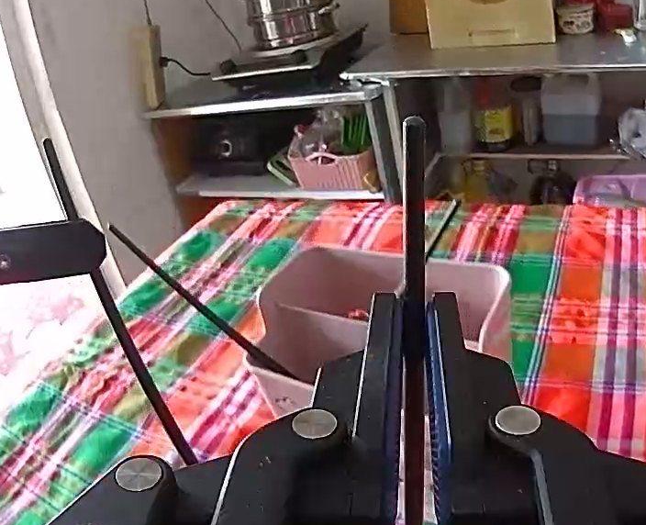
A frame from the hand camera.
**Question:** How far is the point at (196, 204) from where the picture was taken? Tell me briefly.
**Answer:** Roughly 1.74 m from the viewpoint.

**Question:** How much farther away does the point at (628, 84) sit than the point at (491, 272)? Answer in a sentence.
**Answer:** Depth difference is 1.02 m.

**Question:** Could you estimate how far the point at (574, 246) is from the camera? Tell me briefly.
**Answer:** About 0.53 m.

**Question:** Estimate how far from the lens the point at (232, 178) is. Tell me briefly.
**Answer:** Roughly 1.64 m from the viewpoint.

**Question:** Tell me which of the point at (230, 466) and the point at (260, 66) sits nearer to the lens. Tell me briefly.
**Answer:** the point at (230, 466)

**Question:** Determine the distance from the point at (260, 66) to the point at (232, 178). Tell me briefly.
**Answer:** Best guess: 0.37 m.

